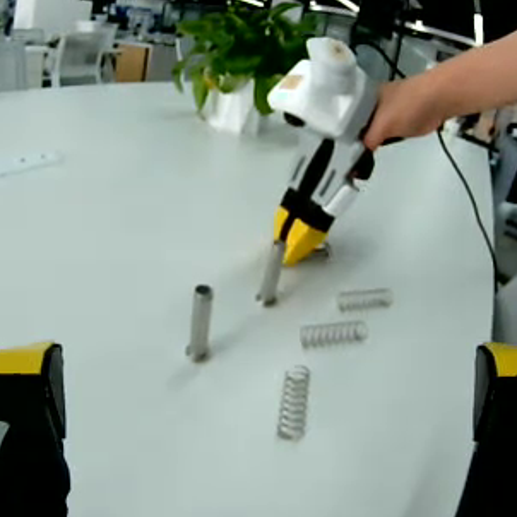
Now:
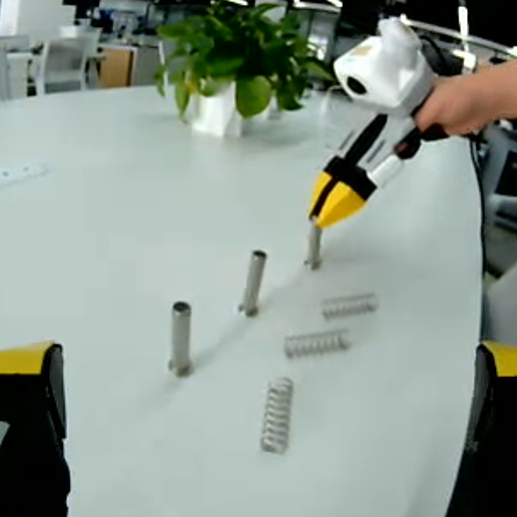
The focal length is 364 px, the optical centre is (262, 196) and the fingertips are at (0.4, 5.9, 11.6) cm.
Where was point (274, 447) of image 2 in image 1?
[290, 434]
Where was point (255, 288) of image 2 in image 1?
[274, 278]
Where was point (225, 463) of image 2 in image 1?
[240, 449]
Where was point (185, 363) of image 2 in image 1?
[203, 349]
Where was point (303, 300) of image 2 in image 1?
[319, 292]
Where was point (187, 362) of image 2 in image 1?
[205, 348]
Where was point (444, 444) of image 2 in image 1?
[450, 441]
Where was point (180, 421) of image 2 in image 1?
[197, 407]
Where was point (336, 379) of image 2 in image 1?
[351, 369]
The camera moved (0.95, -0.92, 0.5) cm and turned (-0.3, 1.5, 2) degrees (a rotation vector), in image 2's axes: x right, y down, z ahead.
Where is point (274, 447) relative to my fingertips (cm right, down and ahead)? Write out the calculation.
Same point in image 1: (290, 434)
Lens distortion: too large to triangulate
Depth by eye ~ 18.2 cm
Right of the camera ~ 0.7 cm
Down from the camera ~ 15.2 cm
From the fingertips = (right, down, depth) - fingertips = (0.7, 15.2, 18.2) - (0.4, 5.9, 11.6) = (0.3, 9.3, 6.6) cm
Between the fingers? no
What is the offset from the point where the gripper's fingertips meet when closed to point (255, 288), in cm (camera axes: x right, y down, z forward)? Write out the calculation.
Same point in image 1: (274, 278)
Lens distortion: small
Without the rotation = (274, 278) rotated by (0.3, -1.5, -2) degrees = (267, 276)
Shift in x = 267 - 255 = 12 px
Pixels from centre = 267 - 262 = 5 px
Depth = (focal length * move right - pixels from centre * move ahead) / shift = (364 * 0.95 - 5 * 0.5) / 12 = (345.8 - 2.5) / 12 = 343.3 / 12 = 28.6 cm
Right of the camera ~ -0.5 cm
Down from the camera ~ 7.4 cm
From the fingertips = (right, down, depth) - fingertips = (-0.5, 7.4, 28.6) - (0.4, 5.9, 11.6) = (-0.9, 1.5, 17.0) cm
Between the fingers? no
